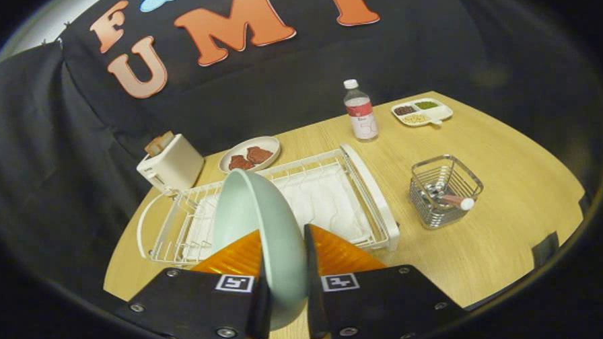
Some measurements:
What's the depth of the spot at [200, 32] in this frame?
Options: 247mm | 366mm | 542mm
542mm
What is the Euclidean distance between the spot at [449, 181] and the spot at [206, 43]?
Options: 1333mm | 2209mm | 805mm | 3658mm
805mm
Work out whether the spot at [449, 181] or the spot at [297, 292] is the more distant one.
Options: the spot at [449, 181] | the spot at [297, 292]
the spot at [449, 181]
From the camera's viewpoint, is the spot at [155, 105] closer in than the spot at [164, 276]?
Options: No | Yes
No
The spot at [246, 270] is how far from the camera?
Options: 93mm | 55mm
93mm
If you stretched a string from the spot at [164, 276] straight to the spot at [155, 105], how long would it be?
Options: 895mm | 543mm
895mm
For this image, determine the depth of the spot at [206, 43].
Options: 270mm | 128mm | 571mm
571mm
